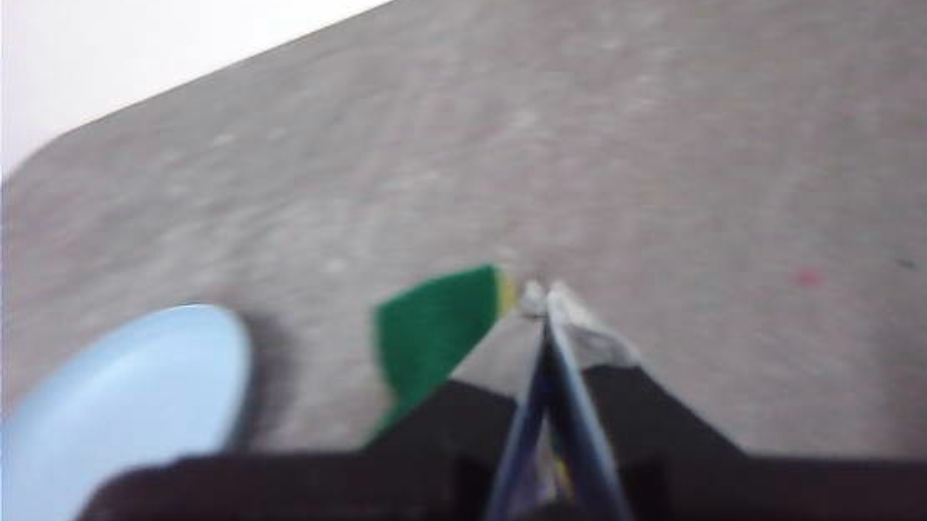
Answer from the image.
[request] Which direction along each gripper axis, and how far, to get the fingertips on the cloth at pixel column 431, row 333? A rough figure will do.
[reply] left: 0.05 m; down: 0.12 m; forward: 0.17 m
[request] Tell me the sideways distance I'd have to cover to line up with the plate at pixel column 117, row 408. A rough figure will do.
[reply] left: 0.25 m
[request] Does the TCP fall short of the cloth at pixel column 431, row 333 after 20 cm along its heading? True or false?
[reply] false
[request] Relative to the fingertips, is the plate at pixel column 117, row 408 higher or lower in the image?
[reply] lower
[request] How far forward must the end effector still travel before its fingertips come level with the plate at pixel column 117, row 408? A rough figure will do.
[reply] 0.24 m
